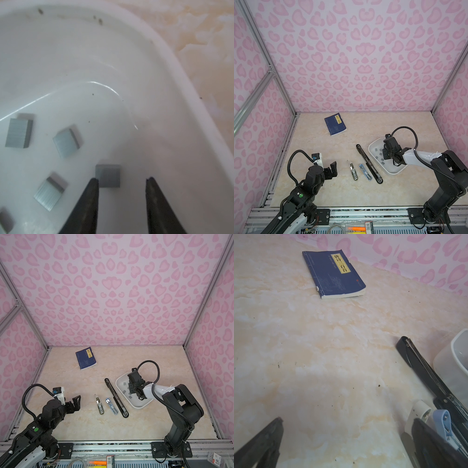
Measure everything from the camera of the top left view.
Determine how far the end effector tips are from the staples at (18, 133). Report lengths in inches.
approx. 3.0 inches

